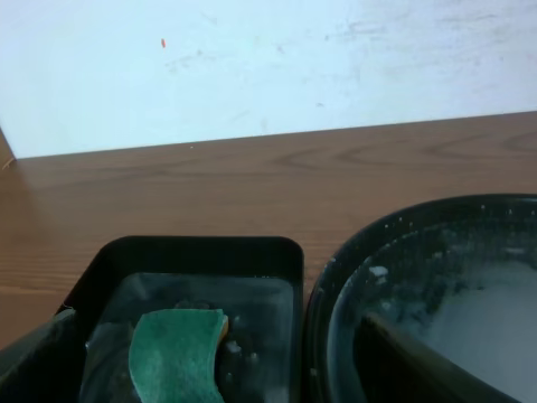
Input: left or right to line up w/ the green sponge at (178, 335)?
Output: left
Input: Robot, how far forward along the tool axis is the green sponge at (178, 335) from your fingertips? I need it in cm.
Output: 12 cm
